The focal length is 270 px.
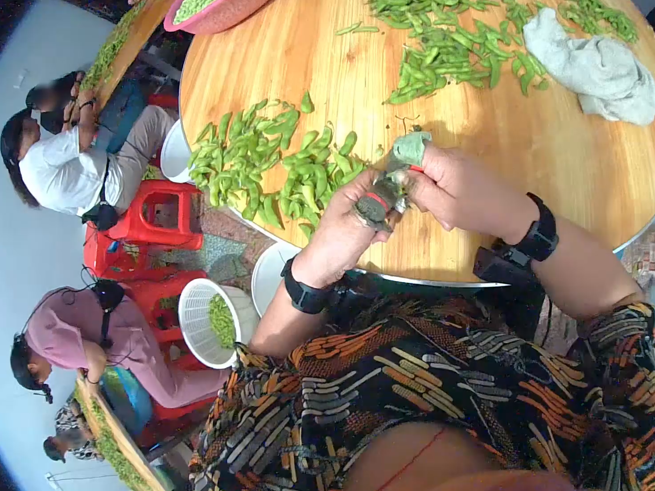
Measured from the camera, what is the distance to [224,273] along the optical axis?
135.9 cm

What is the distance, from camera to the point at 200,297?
1.229 meters

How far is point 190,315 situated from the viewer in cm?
120.4

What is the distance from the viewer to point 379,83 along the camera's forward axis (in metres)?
0.323

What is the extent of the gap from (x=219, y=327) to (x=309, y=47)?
4.202ft

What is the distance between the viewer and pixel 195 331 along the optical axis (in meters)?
1.193

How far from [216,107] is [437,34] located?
39.1 cm

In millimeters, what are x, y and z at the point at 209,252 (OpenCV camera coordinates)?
(-650, 33, 1403)

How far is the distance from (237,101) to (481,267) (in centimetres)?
45.1

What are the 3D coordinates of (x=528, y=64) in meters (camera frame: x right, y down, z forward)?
(0.267, -0.264, 0.241)

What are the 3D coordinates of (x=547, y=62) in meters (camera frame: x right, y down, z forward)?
(0.289, -0.264, 0.220)

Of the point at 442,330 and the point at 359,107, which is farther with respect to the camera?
the point at 359,107

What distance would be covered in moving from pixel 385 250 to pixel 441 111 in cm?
19.3

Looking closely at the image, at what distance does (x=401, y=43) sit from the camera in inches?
12.31

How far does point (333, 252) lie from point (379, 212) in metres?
0.057

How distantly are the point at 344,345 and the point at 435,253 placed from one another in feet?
0.499

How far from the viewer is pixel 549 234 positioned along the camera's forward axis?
184 mm

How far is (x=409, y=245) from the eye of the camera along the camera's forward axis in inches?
12.16

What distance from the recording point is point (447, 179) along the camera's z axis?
203mm
